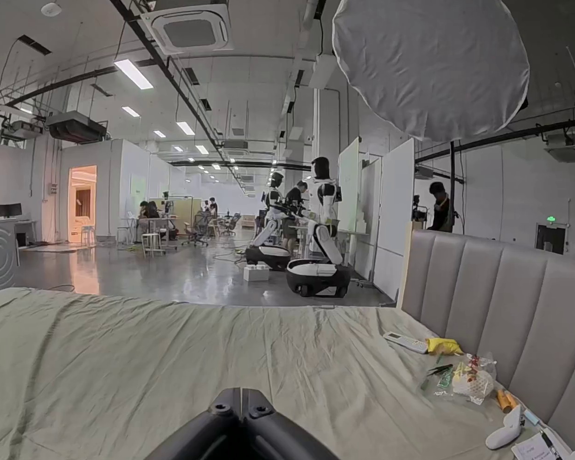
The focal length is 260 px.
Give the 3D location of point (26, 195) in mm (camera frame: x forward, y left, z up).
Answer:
(4809, 7018, 1407)

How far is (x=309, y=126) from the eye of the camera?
723.2 centimetres

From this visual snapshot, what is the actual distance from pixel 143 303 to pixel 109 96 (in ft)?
25.616

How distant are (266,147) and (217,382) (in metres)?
7.852

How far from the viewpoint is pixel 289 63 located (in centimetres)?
589.9

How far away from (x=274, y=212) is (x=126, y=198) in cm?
469.4

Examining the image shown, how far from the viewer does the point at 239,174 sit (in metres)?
7.244

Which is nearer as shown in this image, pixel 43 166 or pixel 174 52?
pixel 174 52

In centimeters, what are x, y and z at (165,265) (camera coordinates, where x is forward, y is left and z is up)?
(399.4, 201.0, -55.3)

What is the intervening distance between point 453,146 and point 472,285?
93.5 cm

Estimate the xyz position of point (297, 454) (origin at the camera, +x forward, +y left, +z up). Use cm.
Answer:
(5.5, -0.6, -6.1)

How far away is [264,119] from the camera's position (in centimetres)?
766.8

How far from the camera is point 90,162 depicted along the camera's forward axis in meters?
5.831

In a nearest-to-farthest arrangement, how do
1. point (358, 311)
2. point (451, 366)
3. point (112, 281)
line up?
point (451, 366) < point (358, 311) < point (112, 281)

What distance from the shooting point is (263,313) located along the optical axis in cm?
91.1

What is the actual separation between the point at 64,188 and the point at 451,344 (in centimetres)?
852.6

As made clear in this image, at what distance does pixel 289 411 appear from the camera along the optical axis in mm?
402

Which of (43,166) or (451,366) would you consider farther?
(43,166)

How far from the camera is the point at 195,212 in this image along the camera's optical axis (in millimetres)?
6636

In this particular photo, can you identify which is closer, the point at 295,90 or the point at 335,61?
the point at 335,61

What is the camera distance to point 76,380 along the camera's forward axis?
0.352 metres

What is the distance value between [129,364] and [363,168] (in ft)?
14.137

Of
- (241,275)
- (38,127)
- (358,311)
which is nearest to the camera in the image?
(358,311)
